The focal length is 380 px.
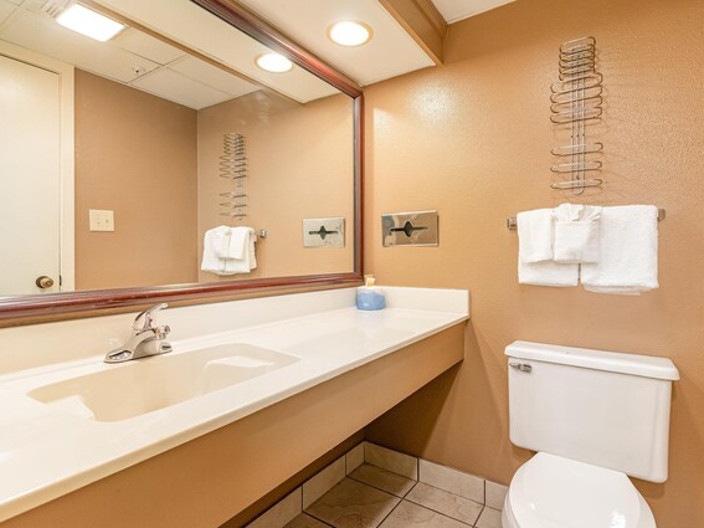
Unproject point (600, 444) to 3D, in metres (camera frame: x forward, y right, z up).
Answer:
(1.28, 0.84, -0.61)

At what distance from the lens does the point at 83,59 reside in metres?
1.14

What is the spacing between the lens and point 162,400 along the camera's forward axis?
3.41 ft

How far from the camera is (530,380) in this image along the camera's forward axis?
1.42 m

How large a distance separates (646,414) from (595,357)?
0.70 feet

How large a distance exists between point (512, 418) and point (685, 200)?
3.17 ft

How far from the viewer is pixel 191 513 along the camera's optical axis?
2.20 ft

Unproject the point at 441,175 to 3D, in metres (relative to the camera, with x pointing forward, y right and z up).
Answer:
(1.74, 0.41, 0.40)

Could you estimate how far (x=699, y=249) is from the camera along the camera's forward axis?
123cm

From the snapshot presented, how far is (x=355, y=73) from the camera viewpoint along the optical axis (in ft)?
6.13

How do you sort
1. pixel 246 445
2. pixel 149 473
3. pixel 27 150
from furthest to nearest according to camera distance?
pixel 27 150 > pixel 246 445 > pixel 149 473

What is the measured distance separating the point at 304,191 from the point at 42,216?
3.42ft

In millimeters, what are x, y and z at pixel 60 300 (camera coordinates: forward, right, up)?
(976, -728, -90)

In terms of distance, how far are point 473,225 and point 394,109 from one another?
0.71m

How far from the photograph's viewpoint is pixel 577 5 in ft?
4.66

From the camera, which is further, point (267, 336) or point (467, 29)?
point (467, 29)

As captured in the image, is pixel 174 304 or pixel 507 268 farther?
pixel 507 268

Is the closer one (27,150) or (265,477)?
(265,477)

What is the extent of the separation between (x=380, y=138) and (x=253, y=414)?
60.3 inches

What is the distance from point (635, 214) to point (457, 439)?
1.16m

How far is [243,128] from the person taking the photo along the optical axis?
5.22ft

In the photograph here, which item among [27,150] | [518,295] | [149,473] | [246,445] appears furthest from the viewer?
[518,295]

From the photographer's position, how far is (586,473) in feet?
3.96
